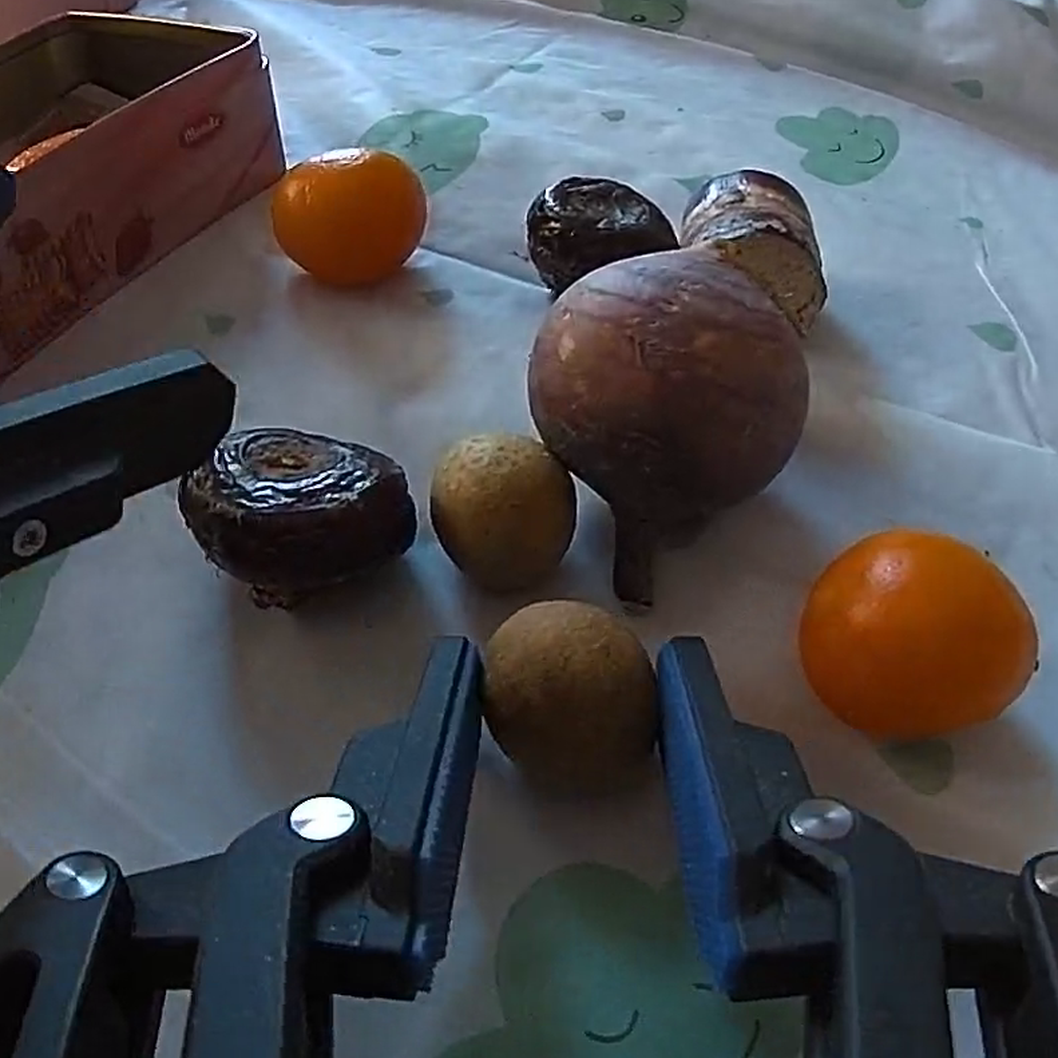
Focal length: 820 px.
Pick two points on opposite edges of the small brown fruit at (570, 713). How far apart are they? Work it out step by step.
Real span ≈ 2.8 cm
Opposite edges: (566, 599), (573, 789)
Apparent span = √((573 - 566)² + (789 - 599)²) = 190 px
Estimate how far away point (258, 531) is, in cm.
12.5
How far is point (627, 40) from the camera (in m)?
0.320
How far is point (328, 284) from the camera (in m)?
0.204
